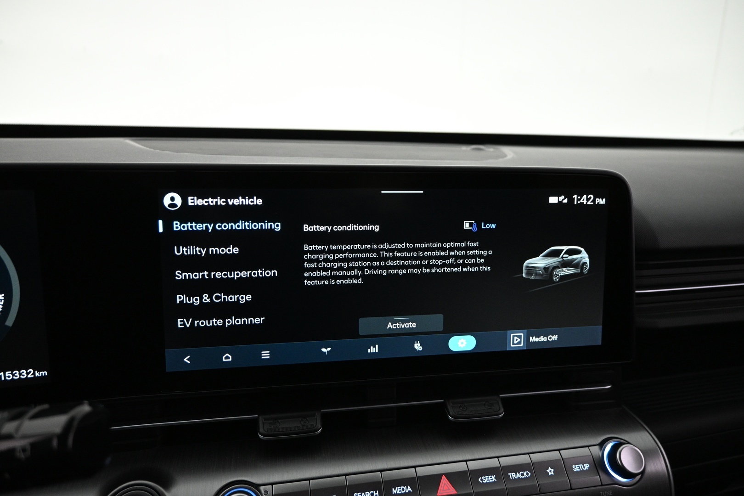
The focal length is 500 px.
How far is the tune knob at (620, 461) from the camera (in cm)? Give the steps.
Endpoints: (622, 440), (622, 483)
Physical span ≈ 2.8 cm
Span in the image = 483 - 440 = 43 px
Distance = focal length * physical span / span in the image = 500 * 2.8 / 43 = 32.6 cm
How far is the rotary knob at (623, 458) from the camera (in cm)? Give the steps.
Endpoints: (602, 459), (644, 459)
Physical span ≈ 2.7 cm
Span in the image = 644 - 602 = 42 px
Distance = focal length * physical span / span in the image = 500 * 2.7 / 42 = 32.1 cm
